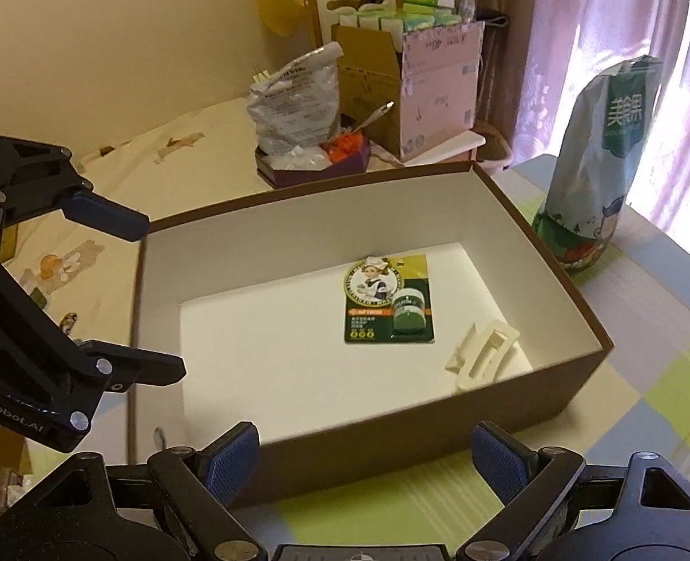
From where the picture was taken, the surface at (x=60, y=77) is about 114.2 cm away.
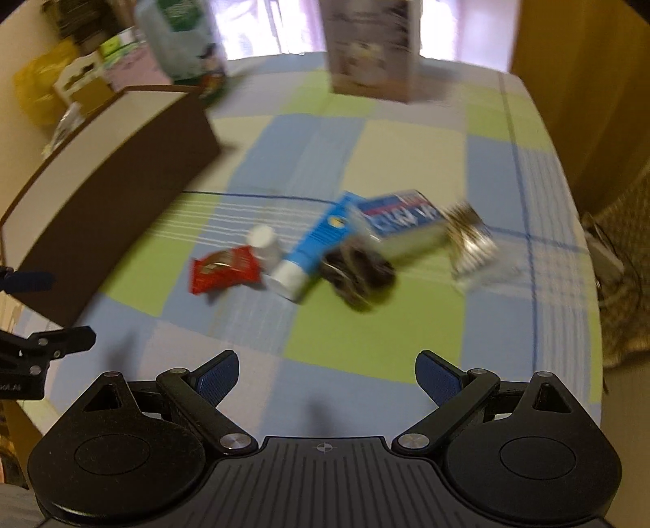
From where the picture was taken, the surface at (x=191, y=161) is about 37.1 cm away.
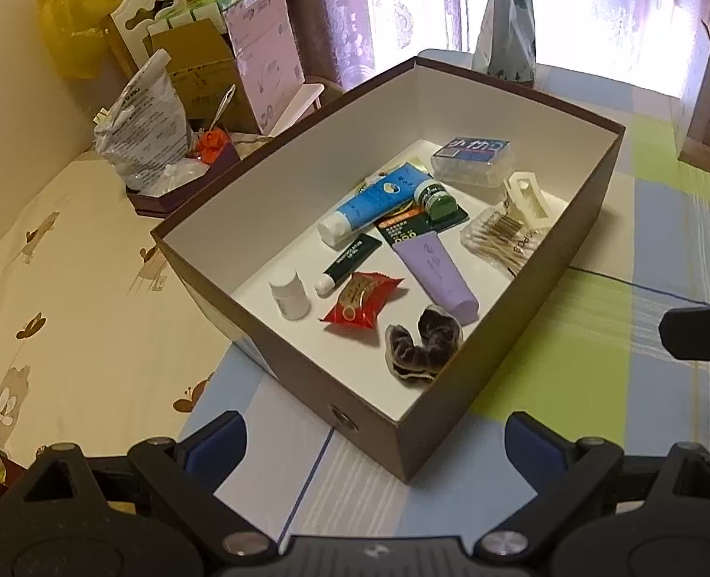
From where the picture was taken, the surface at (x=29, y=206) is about 122.2 cm away.
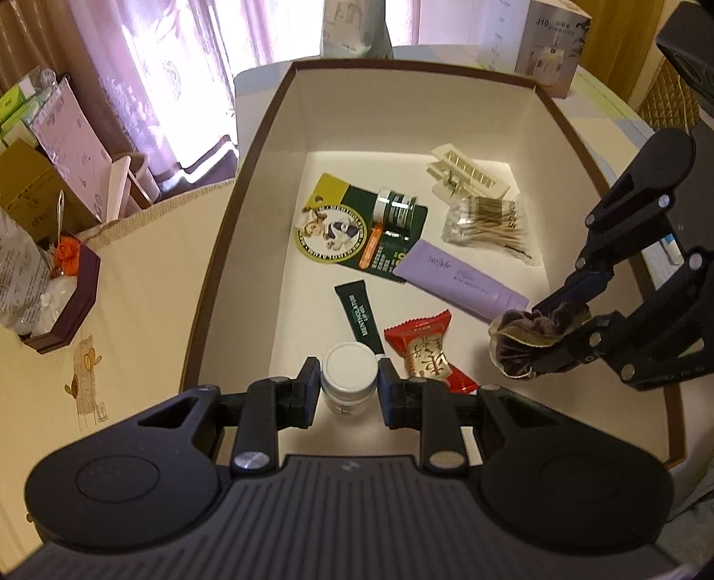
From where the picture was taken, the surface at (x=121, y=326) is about 56.8 cm away.
